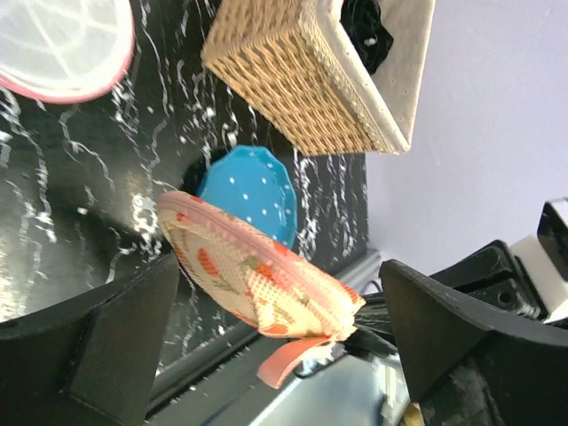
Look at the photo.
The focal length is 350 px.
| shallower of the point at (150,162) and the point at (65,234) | the point at (65,234) |
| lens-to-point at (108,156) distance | 33 cm |
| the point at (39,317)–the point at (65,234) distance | 27 cm |
